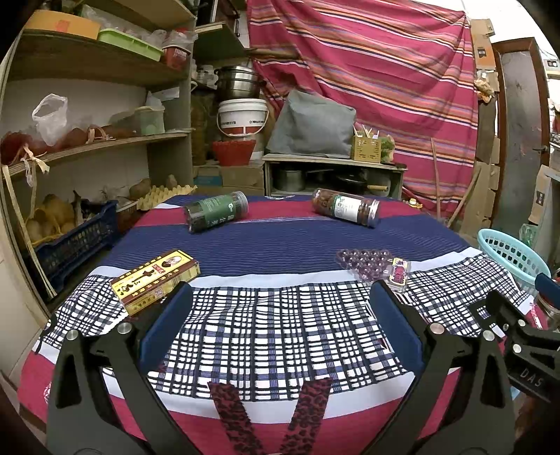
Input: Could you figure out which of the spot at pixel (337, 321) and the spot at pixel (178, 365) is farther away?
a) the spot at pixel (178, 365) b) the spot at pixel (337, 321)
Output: b
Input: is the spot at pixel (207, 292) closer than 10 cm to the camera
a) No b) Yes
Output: a
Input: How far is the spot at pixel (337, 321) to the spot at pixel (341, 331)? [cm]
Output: 1.6 cm
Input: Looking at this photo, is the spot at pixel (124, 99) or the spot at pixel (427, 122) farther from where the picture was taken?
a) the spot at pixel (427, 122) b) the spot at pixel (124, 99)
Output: a
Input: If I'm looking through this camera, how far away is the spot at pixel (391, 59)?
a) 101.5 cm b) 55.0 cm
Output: a
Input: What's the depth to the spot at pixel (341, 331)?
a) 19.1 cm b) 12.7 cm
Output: a
